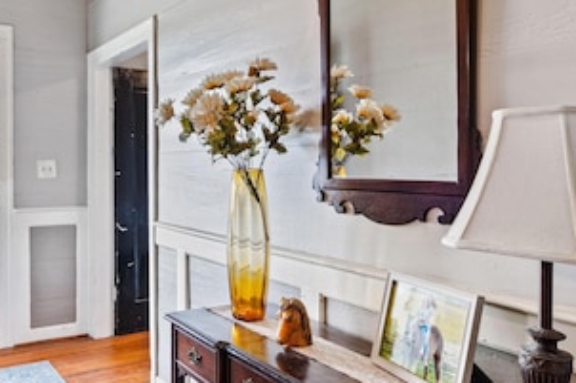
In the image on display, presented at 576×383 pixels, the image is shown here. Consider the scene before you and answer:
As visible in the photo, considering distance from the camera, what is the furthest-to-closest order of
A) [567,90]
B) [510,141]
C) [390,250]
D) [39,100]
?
[39,100]
[390,250]
[567,90]
[510,141]

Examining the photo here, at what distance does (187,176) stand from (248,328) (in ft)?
3.36

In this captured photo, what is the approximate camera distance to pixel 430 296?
4.35 ft

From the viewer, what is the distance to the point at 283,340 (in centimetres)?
160

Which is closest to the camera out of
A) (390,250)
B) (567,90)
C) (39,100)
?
(567,90)

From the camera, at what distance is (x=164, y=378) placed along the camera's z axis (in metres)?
2.81

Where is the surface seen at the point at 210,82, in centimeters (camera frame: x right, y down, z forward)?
(-26, -36, 177)

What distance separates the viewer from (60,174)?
3590 millimetres

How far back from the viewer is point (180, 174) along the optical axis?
265cm

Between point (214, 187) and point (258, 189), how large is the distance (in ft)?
2.22

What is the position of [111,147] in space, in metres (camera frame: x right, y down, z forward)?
(-1.21, -0.30, 3.64)

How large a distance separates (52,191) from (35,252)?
1.37ft

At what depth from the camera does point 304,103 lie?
185 cm

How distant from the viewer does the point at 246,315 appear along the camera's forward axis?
5.98 ft

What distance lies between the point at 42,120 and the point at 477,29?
9.81 feet

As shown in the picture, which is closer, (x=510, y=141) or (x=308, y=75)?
(x=510, y=141)

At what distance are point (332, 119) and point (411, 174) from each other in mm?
333

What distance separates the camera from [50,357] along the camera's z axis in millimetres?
3308

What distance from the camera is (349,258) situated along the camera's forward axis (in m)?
1.72

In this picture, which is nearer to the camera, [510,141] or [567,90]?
[510,141]

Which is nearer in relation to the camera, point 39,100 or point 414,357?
point 414,357

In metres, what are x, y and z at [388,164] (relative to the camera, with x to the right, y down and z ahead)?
(0.26, -0.08, 1.56)

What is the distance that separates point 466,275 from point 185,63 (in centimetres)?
165
